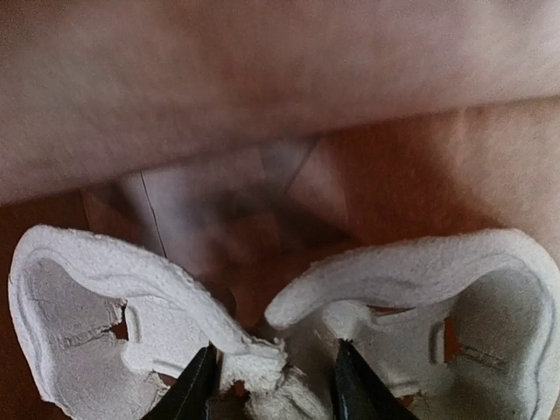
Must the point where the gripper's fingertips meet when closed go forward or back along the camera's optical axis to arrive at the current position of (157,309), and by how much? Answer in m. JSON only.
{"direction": "forward", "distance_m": 0.024}

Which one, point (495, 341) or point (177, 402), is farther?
point (495, 341)

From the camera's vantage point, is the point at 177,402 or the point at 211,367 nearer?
the point at 177,402

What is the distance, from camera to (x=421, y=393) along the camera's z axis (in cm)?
11.0

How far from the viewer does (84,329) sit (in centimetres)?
11.7

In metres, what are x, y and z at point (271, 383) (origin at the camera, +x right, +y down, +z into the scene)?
(0.000, 0.046, 0.070)

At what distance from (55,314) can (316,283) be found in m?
0.119

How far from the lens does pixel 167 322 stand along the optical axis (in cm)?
11.7

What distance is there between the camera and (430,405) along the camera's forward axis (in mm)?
106

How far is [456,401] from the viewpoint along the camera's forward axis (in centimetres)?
10.1

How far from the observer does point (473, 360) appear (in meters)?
0.106

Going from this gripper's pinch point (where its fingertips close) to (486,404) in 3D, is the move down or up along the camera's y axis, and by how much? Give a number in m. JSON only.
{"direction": "down", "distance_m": 0.036}

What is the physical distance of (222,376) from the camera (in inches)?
2.82

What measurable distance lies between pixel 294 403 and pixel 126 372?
94 mm

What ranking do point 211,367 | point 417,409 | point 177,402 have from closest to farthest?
1. point 177,402
2. point 211,367
3. point 417,409

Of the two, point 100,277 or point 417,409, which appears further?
point 417,409

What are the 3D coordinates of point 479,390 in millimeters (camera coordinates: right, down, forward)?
(94, 83, 97)

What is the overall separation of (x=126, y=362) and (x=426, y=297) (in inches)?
5.20

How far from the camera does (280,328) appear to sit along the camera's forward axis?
74 millimetres

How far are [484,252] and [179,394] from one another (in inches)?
3.72

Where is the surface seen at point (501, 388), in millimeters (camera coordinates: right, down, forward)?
(100, 79, 89)

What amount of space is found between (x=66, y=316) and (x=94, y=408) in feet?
0.164

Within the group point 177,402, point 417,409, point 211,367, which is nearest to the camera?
point 177,402

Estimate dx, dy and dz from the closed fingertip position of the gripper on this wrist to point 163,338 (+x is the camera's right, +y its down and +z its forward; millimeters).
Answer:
(-49, 5, 24)

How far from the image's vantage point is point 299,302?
74mm

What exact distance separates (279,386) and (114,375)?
97 mm

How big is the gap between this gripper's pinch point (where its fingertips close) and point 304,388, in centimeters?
2.3
